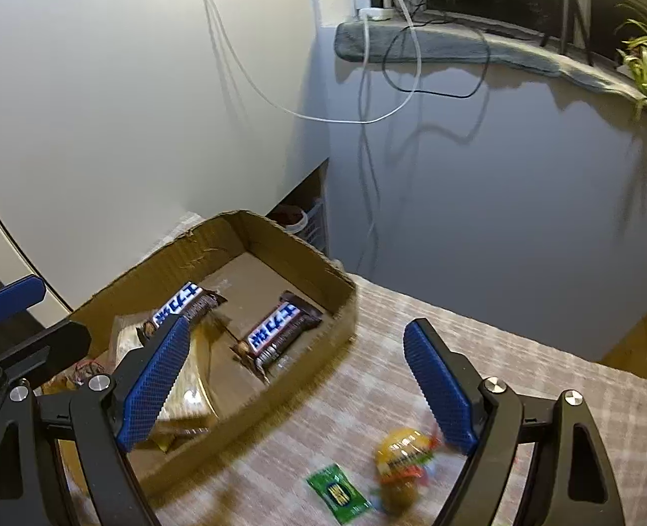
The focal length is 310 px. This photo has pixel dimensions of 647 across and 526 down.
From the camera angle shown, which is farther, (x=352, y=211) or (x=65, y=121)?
(x=352, y=211)

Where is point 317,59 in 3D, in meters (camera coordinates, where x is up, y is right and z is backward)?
(0.418, -0.003, -0.542)

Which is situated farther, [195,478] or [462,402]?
[195,478]

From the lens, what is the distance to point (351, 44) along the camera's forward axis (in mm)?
484

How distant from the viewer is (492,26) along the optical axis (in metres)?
0.768

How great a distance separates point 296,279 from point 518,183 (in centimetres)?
49.9

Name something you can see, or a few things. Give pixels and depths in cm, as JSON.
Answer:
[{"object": "green packet", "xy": [338, 493], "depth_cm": 17.5}]

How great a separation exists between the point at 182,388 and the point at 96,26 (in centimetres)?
36.3

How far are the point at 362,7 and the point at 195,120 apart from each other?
1.741ft

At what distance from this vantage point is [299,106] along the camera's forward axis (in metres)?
0.556

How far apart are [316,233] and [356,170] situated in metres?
0.228

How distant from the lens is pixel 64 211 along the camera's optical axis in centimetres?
25.1

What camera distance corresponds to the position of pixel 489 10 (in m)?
0.764

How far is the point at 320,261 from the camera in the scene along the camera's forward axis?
0.250m

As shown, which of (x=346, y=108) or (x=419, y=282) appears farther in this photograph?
(x=419, y=282)

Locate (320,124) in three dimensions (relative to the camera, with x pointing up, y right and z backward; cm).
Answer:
(30.6, -0.2, -64.4)

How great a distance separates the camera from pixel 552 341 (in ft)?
2.289

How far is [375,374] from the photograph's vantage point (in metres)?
0.243
